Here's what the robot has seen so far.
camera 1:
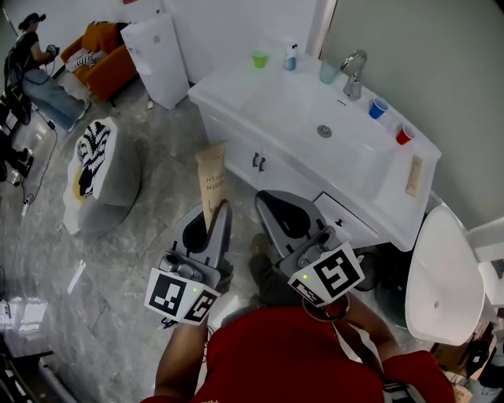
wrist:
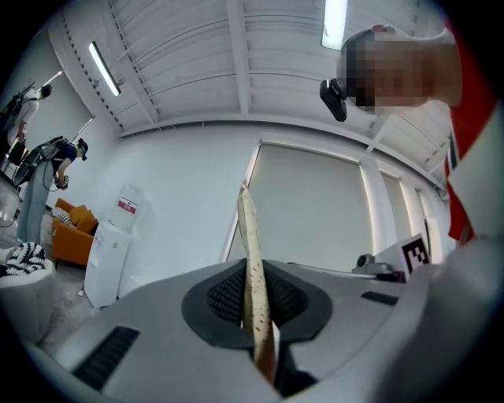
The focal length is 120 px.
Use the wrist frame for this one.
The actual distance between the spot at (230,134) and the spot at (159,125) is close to one hundred sixty-four centimetres.
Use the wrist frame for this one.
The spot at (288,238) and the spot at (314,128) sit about one hundred forty-eight centimetres from each other.
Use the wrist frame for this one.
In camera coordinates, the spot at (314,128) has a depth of one hundred thirty-seven centimetres.
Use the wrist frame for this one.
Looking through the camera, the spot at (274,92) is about one hundred twenty-four centimetres away.
